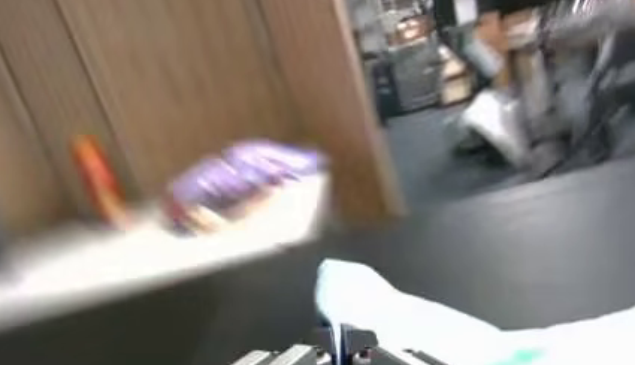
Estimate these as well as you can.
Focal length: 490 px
The Euclidean distance from the surface at column 130, row 112 to the surface at column 111, row 21 measures 0.2 meters.
The actual distance between the surface at column 501, row 159 and the surface at column 126, row 26 is close to 2.7 meters.
The distance from the camera to the surface at column 124, row 313 is 0.6 meters.
The surface at column 126, row 26 appears at a camera distance of 1.3 meters.
In this photo, of the surface at column 130, row 112 and the surface at column 263, row 316, the more distant one is the surface at column 130, row 112.
A string stretched from the surface at column 124, row 313 to the surface at column 263, row 316 would measure 0.2 meters.
Depth-wise, of the surface at column 111, row 21 and the surface at column 501, row 159, the nearer is the surface at column 111, row 21.
The estimated depth of the surface at column 96, row 24 from the camera is 1.3 meters.
